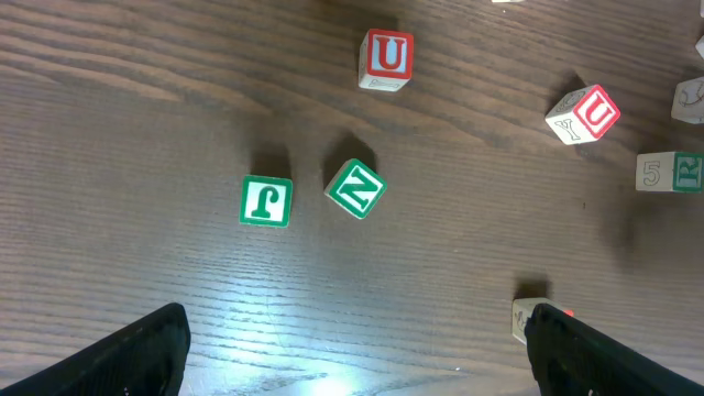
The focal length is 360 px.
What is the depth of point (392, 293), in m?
0.268
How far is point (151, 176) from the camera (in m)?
0.238
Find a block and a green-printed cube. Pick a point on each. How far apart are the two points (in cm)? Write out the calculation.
Block: pixel (583, 116), depth: about 25.4 cm
Green-printed cube: pixel (355, 188), depth: about 22.9 cm
Gap across the image: about 17.2 cm
Depth gap = 25.4 - 22.9 = 2.5 cm
Straight-line distance = sqrt(gap across the image^2 + depth gap^2) = sqrt(17.2^2 + 2.5^2) = 17.4 cm
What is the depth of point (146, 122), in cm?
23.6
